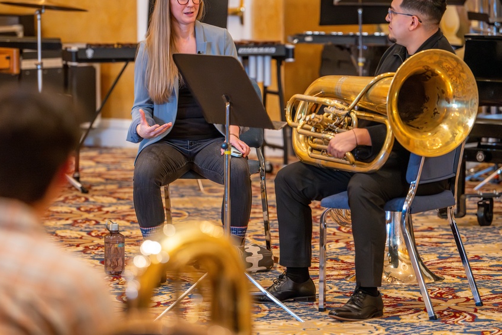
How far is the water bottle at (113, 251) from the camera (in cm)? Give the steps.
Opposite edges: (114, 222), (114, 275)
Actual span: about 26.3 cm
Span in pixels = 275 - 222 = 53 px
Focal length: about 1510 px
Distance from the camera = focal length * actual span / span in pixels = 1510 * 26.3 / 53 = 749.3 cm
